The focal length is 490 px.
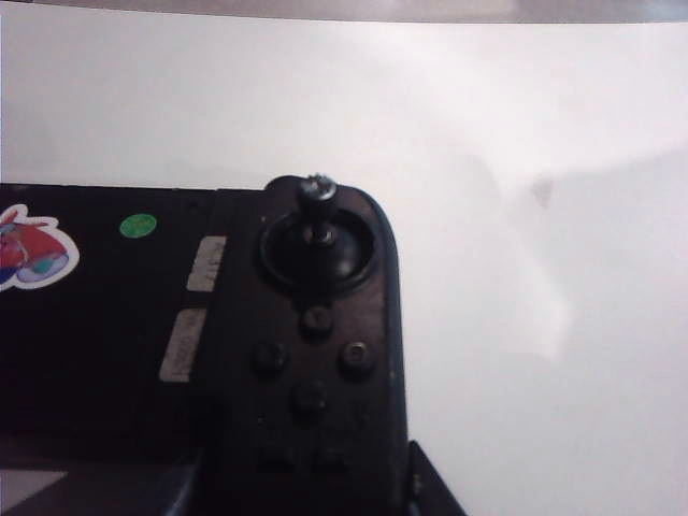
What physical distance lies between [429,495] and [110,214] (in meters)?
0.116

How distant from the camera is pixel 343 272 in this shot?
0.113 m

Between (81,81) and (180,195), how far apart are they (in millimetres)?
115

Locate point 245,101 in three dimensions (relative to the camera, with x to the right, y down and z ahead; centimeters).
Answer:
(-4.5, -6.7, 21.2)

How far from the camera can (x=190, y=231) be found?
0.139m

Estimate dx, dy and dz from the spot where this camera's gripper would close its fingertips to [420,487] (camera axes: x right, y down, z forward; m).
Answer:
(0.021, 0.002, -0.012)

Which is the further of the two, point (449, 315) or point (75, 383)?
point (449, 315)

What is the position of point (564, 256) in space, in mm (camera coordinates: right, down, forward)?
(73, 0, 167)

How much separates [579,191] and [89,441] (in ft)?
0.567

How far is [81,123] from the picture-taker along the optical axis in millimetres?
204

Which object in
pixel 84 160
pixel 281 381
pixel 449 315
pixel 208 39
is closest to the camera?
pixel 281 381

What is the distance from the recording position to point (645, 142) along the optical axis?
19.8 cm

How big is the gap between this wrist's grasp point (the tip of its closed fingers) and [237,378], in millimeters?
19

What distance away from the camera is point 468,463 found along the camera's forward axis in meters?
0.130

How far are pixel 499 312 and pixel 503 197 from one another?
4.9 centimetres

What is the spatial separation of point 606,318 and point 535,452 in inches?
1.97

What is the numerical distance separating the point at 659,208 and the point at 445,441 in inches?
4.68

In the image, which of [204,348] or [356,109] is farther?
[356,109]

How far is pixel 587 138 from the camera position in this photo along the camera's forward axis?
19.9 cm

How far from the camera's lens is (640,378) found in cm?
14.3

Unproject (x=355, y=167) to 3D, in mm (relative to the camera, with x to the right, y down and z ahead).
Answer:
(2, -35, 190)

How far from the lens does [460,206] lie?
0.587 ft

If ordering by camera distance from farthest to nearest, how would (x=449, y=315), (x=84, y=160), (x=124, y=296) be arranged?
(x=84, y=160), (x=449, y=315), (x=124, y=296)

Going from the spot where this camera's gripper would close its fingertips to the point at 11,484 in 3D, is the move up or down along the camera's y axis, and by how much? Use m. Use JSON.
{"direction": "down", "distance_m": 0.020}

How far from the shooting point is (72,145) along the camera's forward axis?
7.73 inches

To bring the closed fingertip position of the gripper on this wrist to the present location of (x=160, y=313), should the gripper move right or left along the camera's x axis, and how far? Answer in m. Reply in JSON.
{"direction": "left", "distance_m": 0.038}
